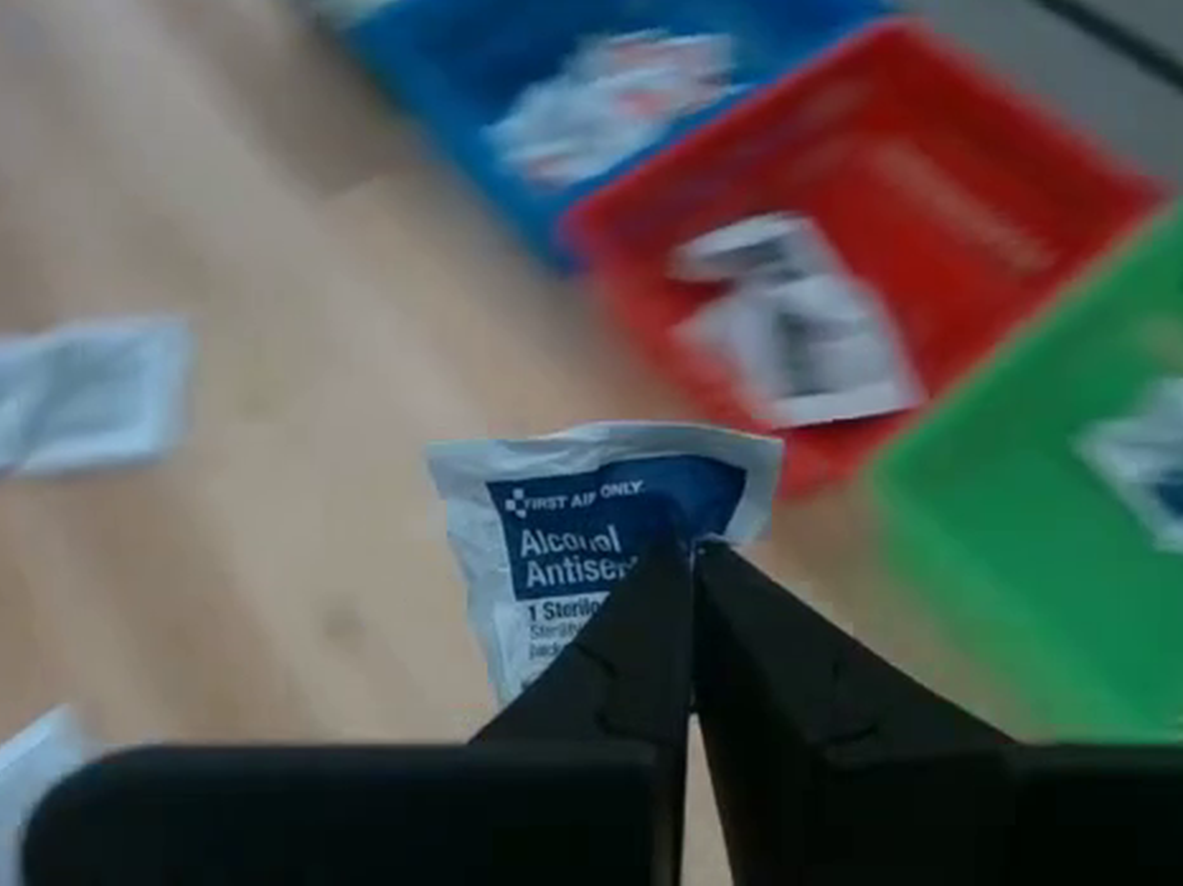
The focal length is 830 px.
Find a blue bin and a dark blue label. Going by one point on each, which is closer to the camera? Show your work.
Blue bin: at (483, 34), depth ~ 31.4 cm
Dark blue label: at (585, 519), depth ~ 10.7 cm
Comparison: 10.7 < 31.4
Closer to the camera: dark blue label
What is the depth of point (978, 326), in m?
0.29
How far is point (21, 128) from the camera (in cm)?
34.1
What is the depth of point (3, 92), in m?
0.35
